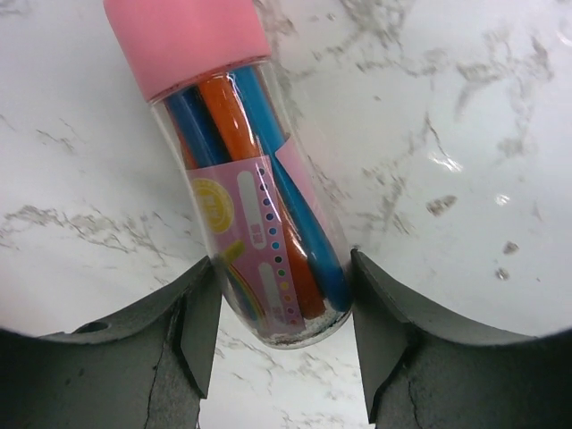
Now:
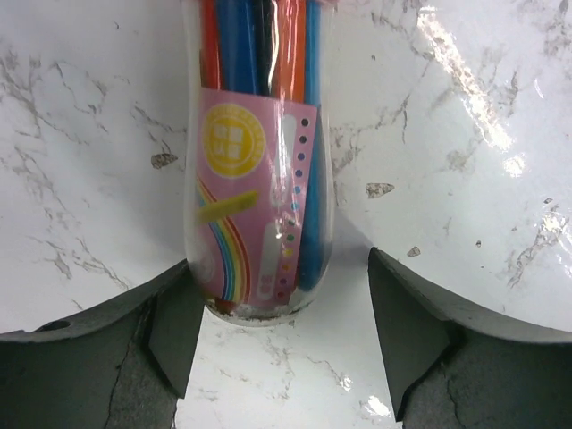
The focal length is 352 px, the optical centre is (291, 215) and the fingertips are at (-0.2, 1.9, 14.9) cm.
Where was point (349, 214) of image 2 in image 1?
[423, 237]
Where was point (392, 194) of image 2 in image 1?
[458, 204]
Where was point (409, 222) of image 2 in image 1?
[489, 222]
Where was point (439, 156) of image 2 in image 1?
[489, 151]
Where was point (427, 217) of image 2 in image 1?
[507, 211]
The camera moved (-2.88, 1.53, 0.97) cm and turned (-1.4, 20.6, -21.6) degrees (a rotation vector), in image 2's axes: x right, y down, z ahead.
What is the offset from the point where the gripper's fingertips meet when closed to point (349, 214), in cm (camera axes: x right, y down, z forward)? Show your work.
Same point in image 1: (423, 237)
Lens distortion: small
Without the rotation = (423, 237) rotated by (1.4, -20.6, 21.6) degrees = (279, 249)
Disparity in x = 279 - 349 = -70 px
Pixels from centre = 279 - 291 = -12 px
Depth = (focal length * move right - pixels from centre * move ahead) / disparity = (352 * (-2.88) - (-12) * 0.97) / (-70) = (-1013.76 - (-11.64)) / (-70) = -1002.12 / (-70) = 14.3 cm
Right of the camera = (x - centre x) * depth / focal length = (349 - 291) * 14.3 / 352 = 2.4 cm
Down from the camera = (y - centre y) * depth / focal length = (214 - 215) * 14.3 / 352 = 0.0 cm
From the fingertips = (right, down, depth) - fingertips = (2.4, 0.0, 14.3) - (-0.2, 1.9, 14.9) = (2.6, -1.9, -0.6) cm
Between the fingers? maybe
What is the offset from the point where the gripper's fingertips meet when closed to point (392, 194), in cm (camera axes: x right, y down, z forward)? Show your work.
Same point in image 1: (458, 204)
Lens distortion: small
Without the rotation = (458, 204) rotated by (1.4, -20.6, 21.6) degrees = (318, 231)
Disparity in x = 318 - 392 = -74 px
Pixels from centre = 318 - 291 = 27 px
Depth = (focal length * move right - pixels from centre * move ahead) / disparity = (352 * (-2.88) - 27 * 0.97) / (-74) = (-1013.76 - 26.19) / (-74) = -1039.95 / (-74) = 14.1 cm
Right of the camera = (x - centre x) * depth / focal length = (392 - 291) * 14.1 / 352 = 4.0 cm
Down from the camera = (y - centre y) * depth / focal length = (194 - 215) * 14.1 / 352 = -0.8 cm
From the fingertips = (right, down, depth) - fingertips = (4.0, -0.8, 14.1) - (-0.2, 1.9, 14.9) = (4.2, -2.7, -0.8) cm
Between the fingers? no
